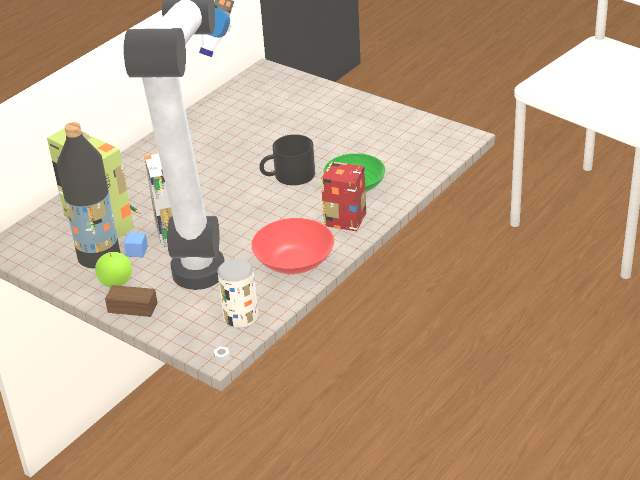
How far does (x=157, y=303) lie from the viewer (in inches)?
94.24

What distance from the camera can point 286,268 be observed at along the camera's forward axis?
238.3 cm

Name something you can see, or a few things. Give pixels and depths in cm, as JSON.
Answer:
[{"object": "mug", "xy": [291, 160], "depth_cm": 264.9}, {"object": "bowl", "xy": [292, 245], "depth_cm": 250.9}]

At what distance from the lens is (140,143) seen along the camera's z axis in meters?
2.86

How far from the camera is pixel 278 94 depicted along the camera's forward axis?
3003mm

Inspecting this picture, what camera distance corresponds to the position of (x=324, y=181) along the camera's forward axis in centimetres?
249.3

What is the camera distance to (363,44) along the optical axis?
180.73 inches

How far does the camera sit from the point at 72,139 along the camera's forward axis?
7.673 ft

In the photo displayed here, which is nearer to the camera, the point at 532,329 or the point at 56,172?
the point at 56,172

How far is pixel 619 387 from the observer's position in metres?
3.09

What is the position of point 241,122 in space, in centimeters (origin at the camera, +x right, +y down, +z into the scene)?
(-18.5, -27.8, 290.9)

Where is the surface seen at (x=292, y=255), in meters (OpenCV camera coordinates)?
(-0.056, 0.031, 2.485)

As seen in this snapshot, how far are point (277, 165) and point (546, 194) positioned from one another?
1345mm

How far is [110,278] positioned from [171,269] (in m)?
0.12

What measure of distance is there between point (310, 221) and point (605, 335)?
111.2cm

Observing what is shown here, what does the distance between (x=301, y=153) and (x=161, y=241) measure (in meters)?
0.41

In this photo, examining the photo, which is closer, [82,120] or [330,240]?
[330,240]

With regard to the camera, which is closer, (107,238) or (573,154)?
(107,238)
